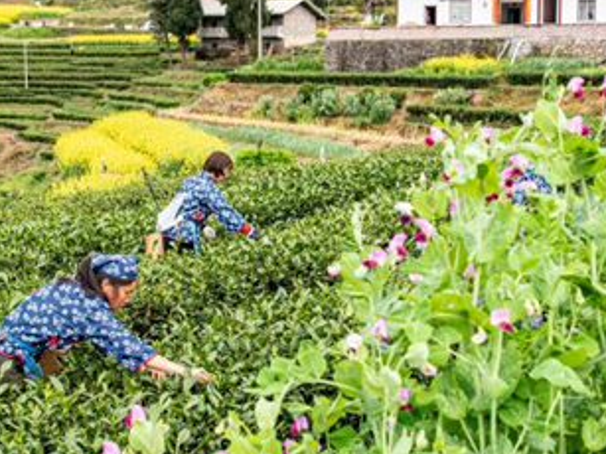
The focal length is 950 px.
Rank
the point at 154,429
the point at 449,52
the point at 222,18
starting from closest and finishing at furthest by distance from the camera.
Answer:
the point at 154,429 → the point at 449,52 → the point at 222,18

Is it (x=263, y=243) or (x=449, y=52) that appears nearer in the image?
(x=263, y=243)

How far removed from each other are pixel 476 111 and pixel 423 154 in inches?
437

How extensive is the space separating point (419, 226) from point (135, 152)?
934 inches

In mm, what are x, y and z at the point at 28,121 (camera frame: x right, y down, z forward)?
(-11081, -4283, 38208)

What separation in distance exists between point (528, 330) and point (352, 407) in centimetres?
54

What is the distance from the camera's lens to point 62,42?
52.5 metres

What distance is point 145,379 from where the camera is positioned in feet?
16.4

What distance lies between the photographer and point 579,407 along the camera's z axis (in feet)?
8.34

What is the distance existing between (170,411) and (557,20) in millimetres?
36578

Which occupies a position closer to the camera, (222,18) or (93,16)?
(222,18)

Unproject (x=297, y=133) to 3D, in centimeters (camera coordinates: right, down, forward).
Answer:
(-20, -309, 3108)

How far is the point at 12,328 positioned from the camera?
17.9ft

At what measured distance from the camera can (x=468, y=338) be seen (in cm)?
228

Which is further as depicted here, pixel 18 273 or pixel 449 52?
pixel 449 52

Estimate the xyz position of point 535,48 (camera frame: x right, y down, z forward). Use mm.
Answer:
(8251, -6353, 33544)

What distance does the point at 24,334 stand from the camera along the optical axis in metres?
5.41

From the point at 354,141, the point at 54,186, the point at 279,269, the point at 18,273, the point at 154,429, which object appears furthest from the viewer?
the point at 354,141

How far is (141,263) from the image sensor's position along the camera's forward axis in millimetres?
7937

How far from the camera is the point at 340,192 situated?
44.7 feet

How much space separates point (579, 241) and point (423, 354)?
3.02ft

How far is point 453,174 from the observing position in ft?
8.45

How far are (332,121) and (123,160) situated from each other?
31.7 feet
